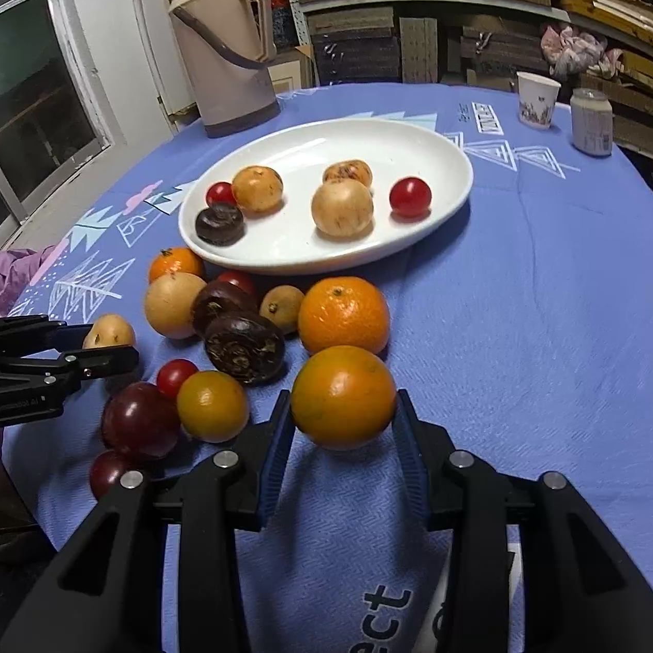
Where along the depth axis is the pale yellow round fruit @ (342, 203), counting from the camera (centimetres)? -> about 20.2cm
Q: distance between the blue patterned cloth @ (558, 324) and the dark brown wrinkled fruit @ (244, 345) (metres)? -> about 0.180m
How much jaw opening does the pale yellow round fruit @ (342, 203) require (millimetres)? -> about 43mm
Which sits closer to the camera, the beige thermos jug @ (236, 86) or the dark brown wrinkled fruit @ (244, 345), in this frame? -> the dark brown wrinkled fruit
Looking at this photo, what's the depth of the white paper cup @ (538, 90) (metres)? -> about 0.305m
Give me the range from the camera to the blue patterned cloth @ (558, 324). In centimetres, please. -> about 16.1cm
